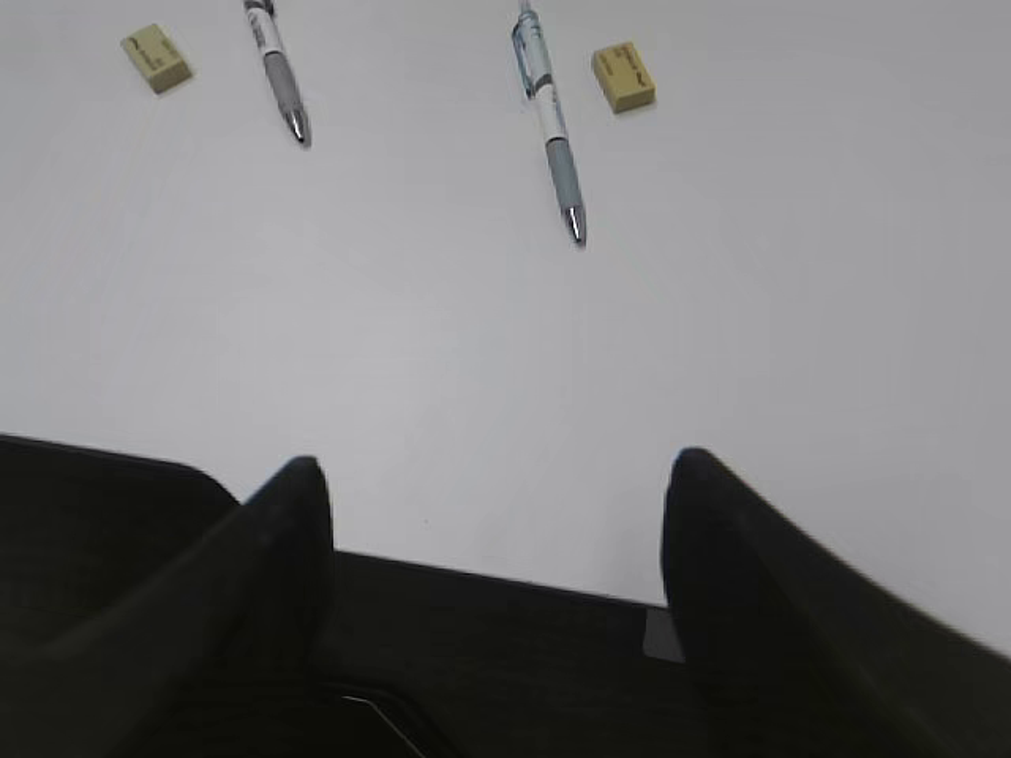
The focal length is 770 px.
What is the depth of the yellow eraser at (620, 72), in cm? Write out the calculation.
Physical size ≈ 3.4 cm
Edges: (608, 47), (638, 107)
Size in pixels = √((638 - 608)² + (107 - 47)²) = 67 px
Distance from the camera = focal length · physical size / size in pixels = 770 · 3.4 / 67 = 39.1 cm
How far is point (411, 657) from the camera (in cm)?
96.1
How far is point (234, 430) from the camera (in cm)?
33.0
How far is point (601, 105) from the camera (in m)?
0.388
